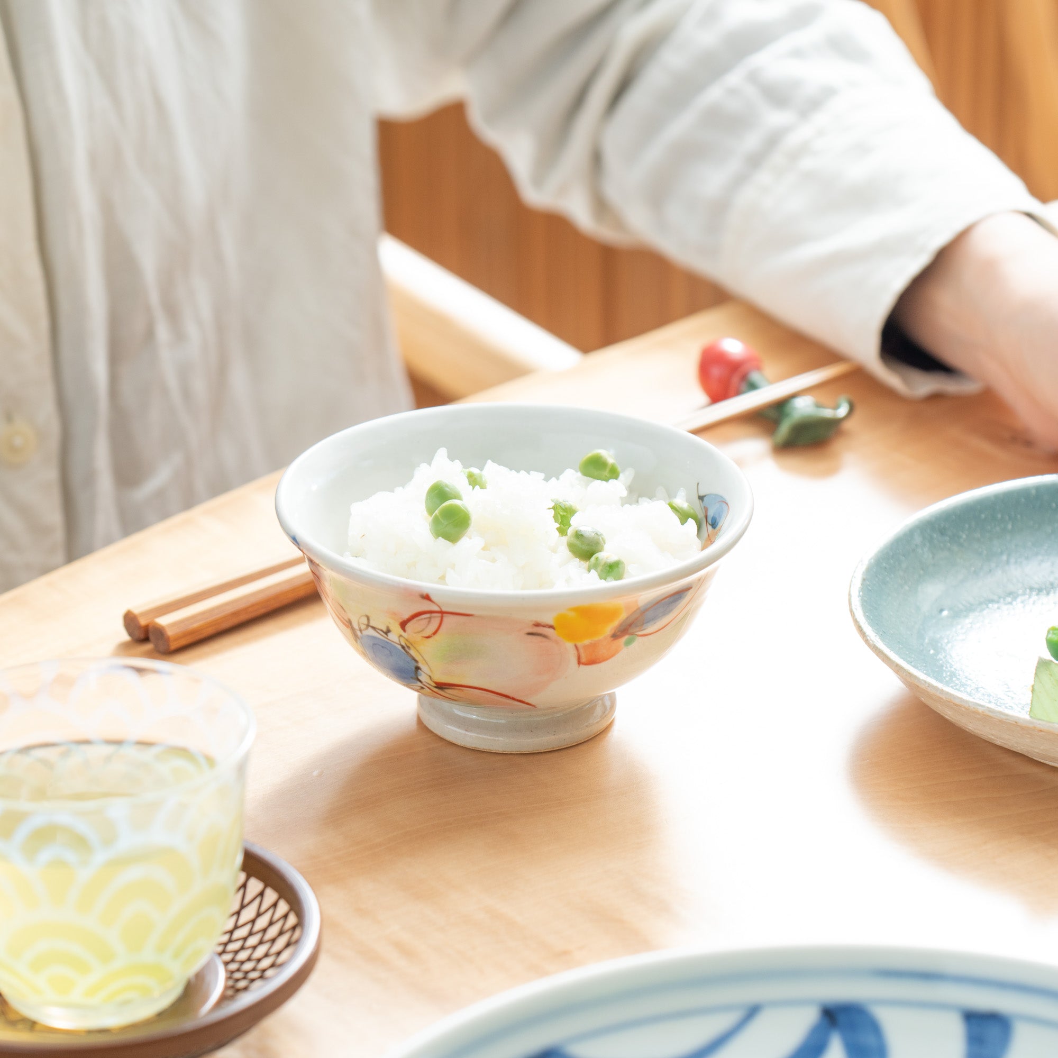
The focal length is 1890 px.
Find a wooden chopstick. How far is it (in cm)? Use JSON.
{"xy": [299, 582], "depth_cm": 55.6}
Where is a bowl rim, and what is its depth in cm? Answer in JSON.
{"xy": [516, 595], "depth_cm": 44.0}
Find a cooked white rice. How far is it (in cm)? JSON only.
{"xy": [516, 528], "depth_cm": 47.2}
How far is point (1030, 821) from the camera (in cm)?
45.9
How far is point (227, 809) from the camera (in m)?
0.387
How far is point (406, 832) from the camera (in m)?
0.461
